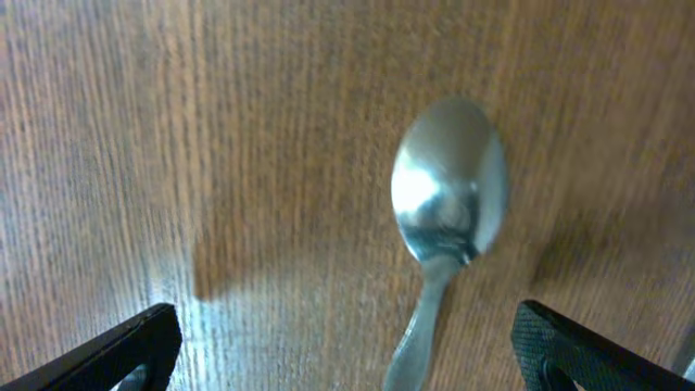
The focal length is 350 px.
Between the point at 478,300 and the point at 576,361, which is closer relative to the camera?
the point at 576,361

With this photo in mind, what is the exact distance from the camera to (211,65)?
0.276 ft

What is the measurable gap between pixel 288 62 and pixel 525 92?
59mm

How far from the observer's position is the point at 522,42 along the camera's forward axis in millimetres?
84

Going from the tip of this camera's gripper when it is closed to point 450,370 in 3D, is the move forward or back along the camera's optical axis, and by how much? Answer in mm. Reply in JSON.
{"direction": "forward", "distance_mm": 19}

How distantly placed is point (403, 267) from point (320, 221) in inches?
1.09

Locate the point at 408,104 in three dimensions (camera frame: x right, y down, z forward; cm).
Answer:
(1.5, -2.3, 8.8)

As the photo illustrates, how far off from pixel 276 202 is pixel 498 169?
60 millimetres

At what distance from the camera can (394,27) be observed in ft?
0.27

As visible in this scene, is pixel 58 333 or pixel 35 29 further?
pixel 58 333

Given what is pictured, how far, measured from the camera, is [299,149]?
91 mm

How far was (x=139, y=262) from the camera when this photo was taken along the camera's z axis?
3.95 inches

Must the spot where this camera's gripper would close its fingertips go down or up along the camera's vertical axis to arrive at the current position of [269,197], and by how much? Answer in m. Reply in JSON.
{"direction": "up", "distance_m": 0.033}

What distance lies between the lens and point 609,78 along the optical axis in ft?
0.28

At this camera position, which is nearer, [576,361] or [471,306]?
[576,361]

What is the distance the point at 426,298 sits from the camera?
10.5 centimetres

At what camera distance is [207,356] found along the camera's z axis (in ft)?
0.37

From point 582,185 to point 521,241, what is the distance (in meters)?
0.02

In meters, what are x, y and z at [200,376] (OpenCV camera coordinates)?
(-0.048, 0.059, 0.114)

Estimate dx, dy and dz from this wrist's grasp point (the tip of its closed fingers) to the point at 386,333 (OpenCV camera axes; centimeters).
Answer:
(1.3, 0.9, 1.4)

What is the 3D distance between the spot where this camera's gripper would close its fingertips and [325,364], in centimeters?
2.8

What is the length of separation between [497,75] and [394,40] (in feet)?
0.09

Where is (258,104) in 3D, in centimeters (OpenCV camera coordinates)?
(-2.2, -2.3, 8.8)

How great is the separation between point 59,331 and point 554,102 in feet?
0.51

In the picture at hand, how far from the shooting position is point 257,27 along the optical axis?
8.2cm
